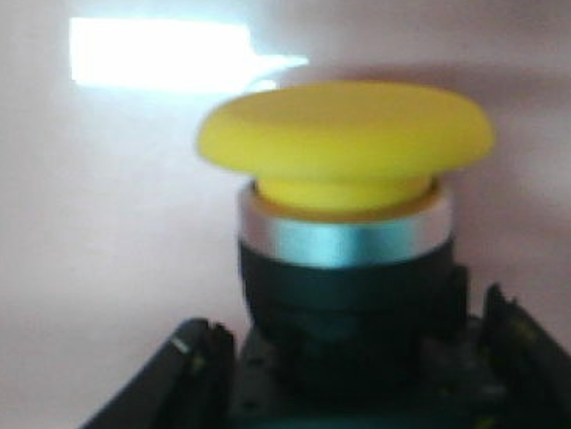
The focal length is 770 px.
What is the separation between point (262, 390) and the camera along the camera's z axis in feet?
0.311

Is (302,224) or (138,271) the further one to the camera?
(138,271)

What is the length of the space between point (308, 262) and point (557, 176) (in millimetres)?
78

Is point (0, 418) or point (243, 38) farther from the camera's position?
point (0, 418)

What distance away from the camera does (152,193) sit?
0.156m

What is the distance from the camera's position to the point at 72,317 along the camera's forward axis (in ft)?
0.536

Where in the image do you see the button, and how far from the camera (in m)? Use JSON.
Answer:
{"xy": [346, 143], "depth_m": 0.090}

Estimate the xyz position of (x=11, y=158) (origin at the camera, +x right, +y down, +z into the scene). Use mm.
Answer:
(-54, -11, 156)

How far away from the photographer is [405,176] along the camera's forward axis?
0.092 meters

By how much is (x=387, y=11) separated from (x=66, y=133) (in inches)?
2.64

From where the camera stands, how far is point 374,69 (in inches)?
5.81

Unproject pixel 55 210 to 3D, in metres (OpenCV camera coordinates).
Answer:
(-0.046, -0.001, 0.158)

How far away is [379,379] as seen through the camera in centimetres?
9.7

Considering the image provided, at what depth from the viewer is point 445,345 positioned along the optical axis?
0.330ft

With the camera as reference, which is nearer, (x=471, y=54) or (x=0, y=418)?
(x=471, y=54)

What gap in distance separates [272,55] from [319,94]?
0.042 meters

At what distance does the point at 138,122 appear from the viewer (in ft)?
0.501

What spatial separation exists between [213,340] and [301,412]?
1.9cm
